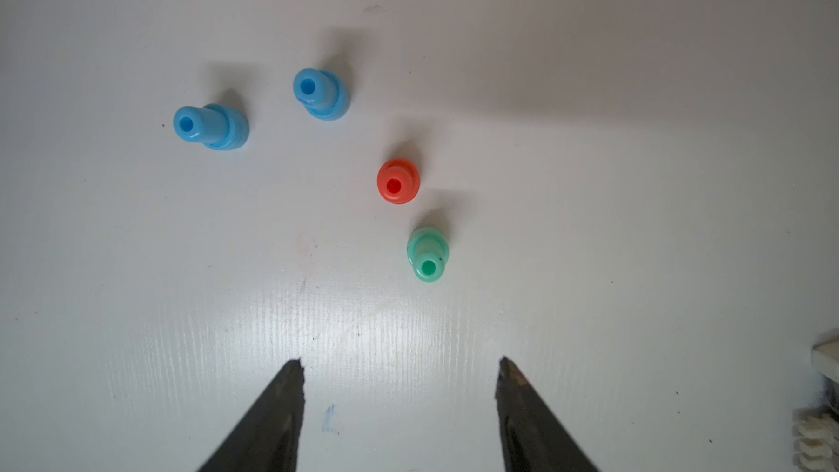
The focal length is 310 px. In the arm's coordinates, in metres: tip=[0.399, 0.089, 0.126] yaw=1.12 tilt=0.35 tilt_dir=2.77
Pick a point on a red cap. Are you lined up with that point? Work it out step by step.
Red cap: at (397, 178)
Where the gripper would land: (406, 263)
Offset right in the picture ≈ -0.005 m
Offset up in the picture ≈ 0.056 m
Picture right, in the arm's axes = (cos(yaw), sin(yaw)) = (cos(1.12), sin(1.12)) = (0.436, 0.900)
Picture up, in the arm's axes = (-sin(yaw), cos(yaw)) = (-0.900, 0.436)
Move = offset right · picture right + offset up · picture up = -0.005 · (0.436, 0.900) + 0.056 · (-0.900, 0.436) = (-0.053, 0.020) m
Target = tip + move = (0.399, 0.089) + (-0.053, 0.020) = (0.346, 0.109) m
Distance to move = √((-0.053)² + 0.020²) = 0.057 m
Lined up (within 0.02 m)? 0.057 ≥ 0.02, so no
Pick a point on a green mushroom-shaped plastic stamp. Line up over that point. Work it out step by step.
Green mushroom-shaped plastic stamp: at (427, 243)
Where the gripper would land: (406, 263)
Offset right in the picture ≈ 0.013 m
Offset up in the picture ≈ 0.020 m
Picture right, in the arm's axes = (cos(yaw), sin(yaw)) = (cos(1.12), sin(1.12)) = (0.436, 0.900)
Picture up, in the arm's axes = (-sin(yaw), cos(yaw)) = (-0.900, 0.436)
Move = offset right · picture right + offset up · picture up = 0.013 · (0.436, 0.900) + 0.020 · (-0.900, 0.436) = (-0.012, 0.020) m
Target = tip + move = (0.399, 0.089) + (-0.012, 0.020) = (0.387, 0.109) m
Distance to move = √((-0.012)² + 0.020²) = 0.023 m
Already lined up (within 0.02 m)? 0.023 ≥ 0.02, so no
